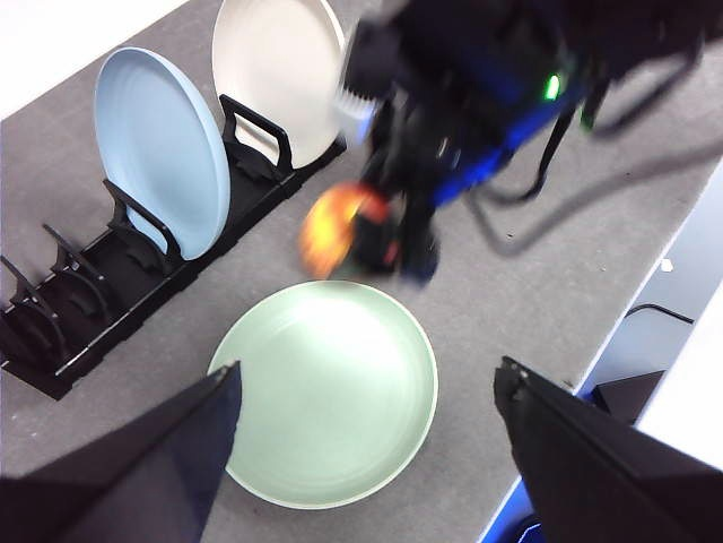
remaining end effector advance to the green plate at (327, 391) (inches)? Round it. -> approximately 11 in
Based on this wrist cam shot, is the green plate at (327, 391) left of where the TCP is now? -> yes
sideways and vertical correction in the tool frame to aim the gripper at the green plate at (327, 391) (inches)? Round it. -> left: 2 in; down: 7 in
